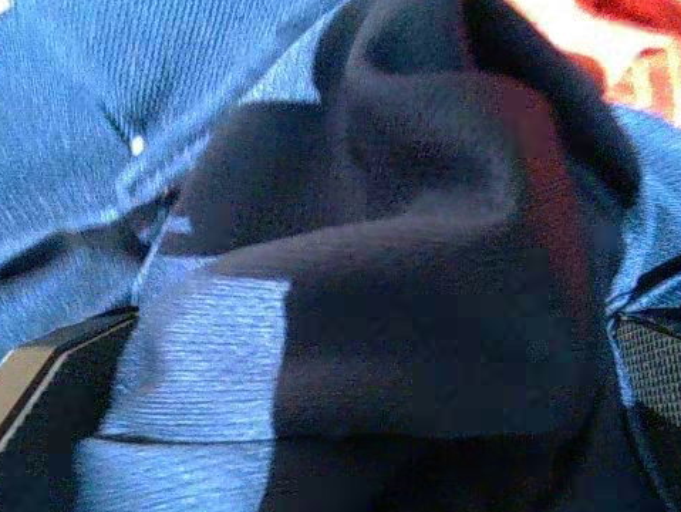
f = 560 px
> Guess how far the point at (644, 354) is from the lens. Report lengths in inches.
~3.9 in.
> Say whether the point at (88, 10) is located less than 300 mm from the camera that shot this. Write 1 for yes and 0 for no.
1
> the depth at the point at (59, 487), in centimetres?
~7.8 cm.
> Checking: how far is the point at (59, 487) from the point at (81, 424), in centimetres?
~1.0 cm.
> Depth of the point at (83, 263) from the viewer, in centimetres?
~12.0 cm.
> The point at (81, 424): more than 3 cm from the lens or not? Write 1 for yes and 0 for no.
1
